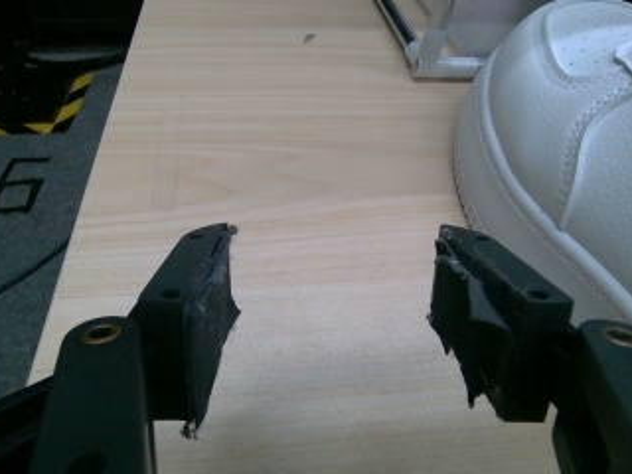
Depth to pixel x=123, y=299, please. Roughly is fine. 0.14 m
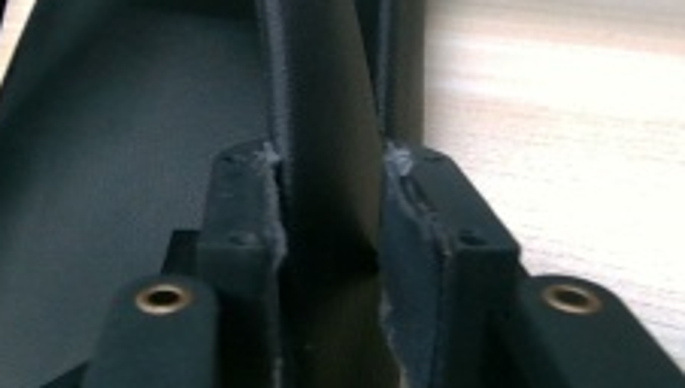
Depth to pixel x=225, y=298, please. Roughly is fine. 0.07 m
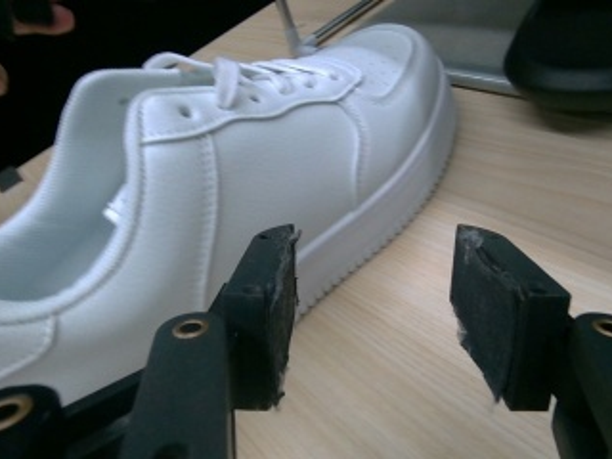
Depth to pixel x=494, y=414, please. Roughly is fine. 0.14 m
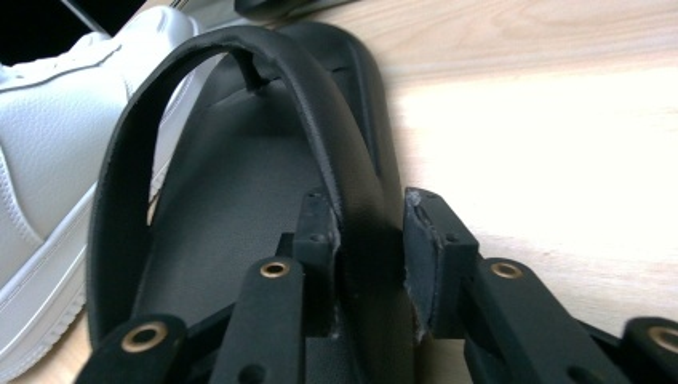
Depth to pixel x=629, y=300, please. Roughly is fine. 0.09 m
